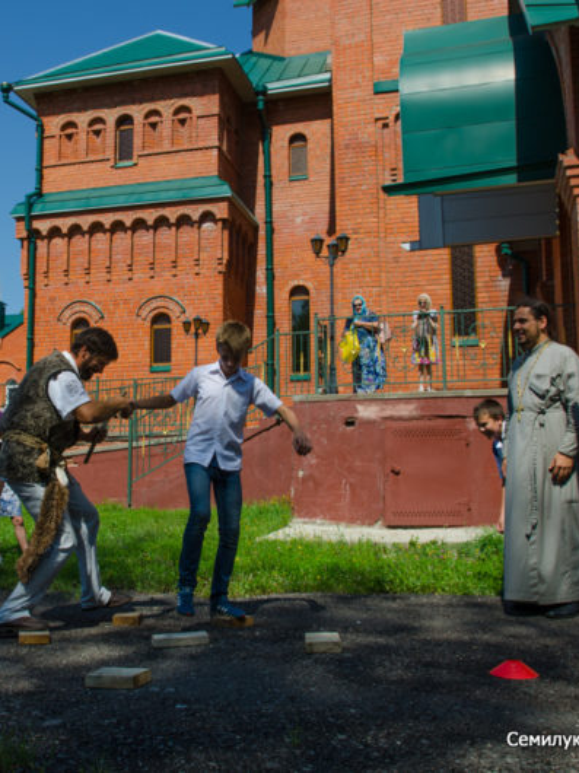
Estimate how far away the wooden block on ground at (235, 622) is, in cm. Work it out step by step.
Edges: (211, 621), (254, 621)
Real span: about 28.7 cm
Apparent span = 254 - 211 = 43 px
Focal length: about 800 px
Depth = focal length * real span / apparent span = 800 * 28.7 / 43 = 534.0 cm
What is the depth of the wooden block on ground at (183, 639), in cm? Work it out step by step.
Edges: (150, 641), (209, 637)
Real span: about 34.6 cm
Apparent span = sqrt((209 - 150)^2 + (641 - 637)^2) = 59 px
Depth = focal length * real span / apparent span = 800 * 34.6 / 59 = 469.2 cm
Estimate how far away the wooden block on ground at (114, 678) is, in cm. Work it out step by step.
Edges: (84, 678), (151, 678)
Real span: about 31.3 cm
Apparent span = 151 - 84 = 67 px
Depth = focal length * real span / apparent span = 800 * 31.3 / 67 = 373.7 cm
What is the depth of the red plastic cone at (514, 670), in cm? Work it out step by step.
Edges: (489, 671), (538, 674)
Real span: about 24.1 cm
Apparent span = sqrt((538 - 489)^2 + (674 - 671)^2) = 49 px
Depth = focal length * real span / apparent span = 800 * 24.1 / 49 = 393.5 cm
